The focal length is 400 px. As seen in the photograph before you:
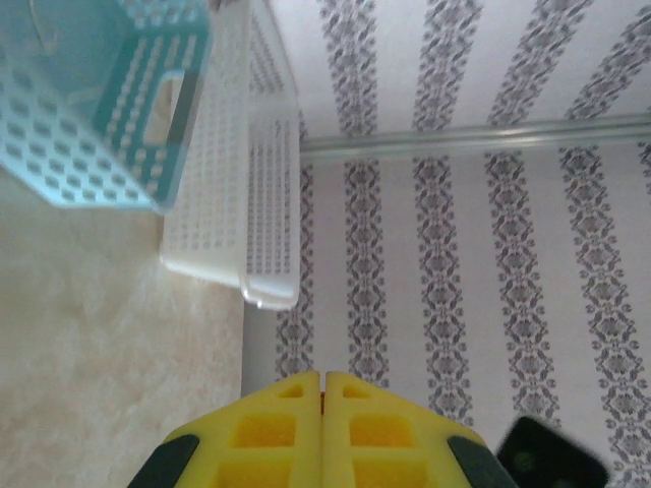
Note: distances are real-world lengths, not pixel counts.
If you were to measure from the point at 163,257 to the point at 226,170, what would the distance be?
0.11 metres

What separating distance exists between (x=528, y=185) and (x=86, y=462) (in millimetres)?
765

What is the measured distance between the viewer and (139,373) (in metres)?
0.37

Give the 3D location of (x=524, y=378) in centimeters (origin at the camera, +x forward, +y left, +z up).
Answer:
(65.6, -34.0, -21.7)

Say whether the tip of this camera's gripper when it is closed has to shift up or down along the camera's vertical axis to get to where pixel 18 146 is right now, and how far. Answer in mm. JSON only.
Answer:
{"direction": "up", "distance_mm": 90}

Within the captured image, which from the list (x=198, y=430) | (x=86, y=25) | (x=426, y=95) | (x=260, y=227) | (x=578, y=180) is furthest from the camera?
(x=578, y=180)

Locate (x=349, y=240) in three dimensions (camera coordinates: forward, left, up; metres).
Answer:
(0.764, -0.058, 0.013)

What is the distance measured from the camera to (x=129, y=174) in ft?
0.77

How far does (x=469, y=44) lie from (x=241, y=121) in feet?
1.22

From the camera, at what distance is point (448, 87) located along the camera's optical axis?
64.6cm

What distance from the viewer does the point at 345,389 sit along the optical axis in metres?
0.08

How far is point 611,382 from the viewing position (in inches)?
24.95

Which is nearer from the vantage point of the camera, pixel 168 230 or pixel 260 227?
pixel 168 230

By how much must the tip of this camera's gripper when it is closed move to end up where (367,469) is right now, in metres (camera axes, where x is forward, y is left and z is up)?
(-0.034, -0.007, 0.001)

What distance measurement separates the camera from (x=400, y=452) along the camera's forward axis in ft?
0.20

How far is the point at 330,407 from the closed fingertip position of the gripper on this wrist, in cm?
2.0

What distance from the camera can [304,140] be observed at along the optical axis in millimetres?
794

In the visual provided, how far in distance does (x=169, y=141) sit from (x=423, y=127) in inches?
22.29

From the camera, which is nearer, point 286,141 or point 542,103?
point 286,141

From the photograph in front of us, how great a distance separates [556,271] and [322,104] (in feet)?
1.64

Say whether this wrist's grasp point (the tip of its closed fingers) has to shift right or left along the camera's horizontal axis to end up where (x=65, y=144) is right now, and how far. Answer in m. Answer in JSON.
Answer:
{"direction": "left", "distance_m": 0.138}

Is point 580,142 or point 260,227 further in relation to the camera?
point 580,142

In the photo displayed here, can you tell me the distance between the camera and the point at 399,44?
55.8 centimetres

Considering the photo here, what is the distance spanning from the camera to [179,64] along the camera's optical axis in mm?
341

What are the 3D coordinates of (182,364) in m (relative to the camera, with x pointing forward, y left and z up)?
(0.455, 0.155, -0.134)

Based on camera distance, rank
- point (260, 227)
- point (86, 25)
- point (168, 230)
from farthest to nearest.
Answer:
point (260, 227) → point (168, 230) → point (86, 25)

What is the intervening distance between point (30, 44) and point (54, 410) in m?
0.25
